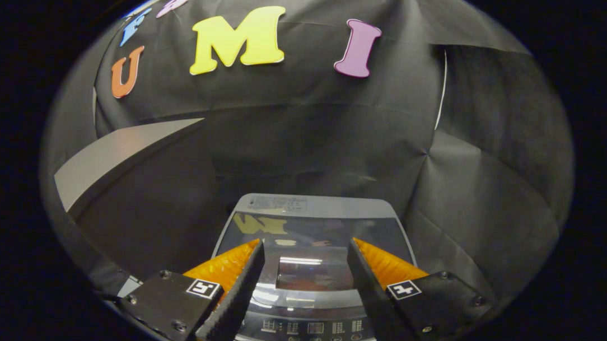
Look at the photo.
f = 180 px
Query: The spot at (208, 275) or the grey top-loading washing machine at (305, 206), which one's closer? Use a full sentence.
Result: Weighing the grey top-loading washing machine at (305, 206) against the spot at (208, 275) for camera distance, the nearer is the spot at (208, 275).
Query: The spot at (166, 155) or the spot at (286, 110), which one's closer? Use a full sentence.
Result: Weighing the spot at (286, 110) against the spot at (166, 155) for camera distance, the nearer is the spot at (166, 155).
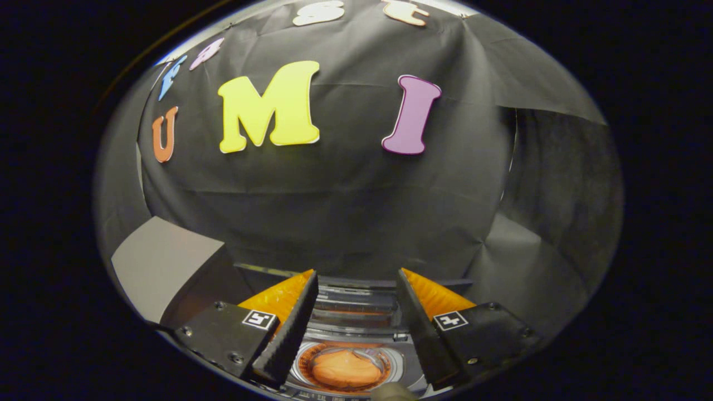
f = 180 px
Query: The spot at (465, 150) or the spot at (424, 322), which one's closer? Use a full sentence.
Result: Weighing the spot at (424, 322) against the spot at (465, 150) for camera distance, the nearer is the spot at (424, 322).
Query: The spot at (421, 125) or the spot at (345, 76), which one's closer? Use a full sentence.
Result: Weighing the spot at (345, 76) against the spot at (421, 125) for camera distance, the nearer is the spot at (345, 76).
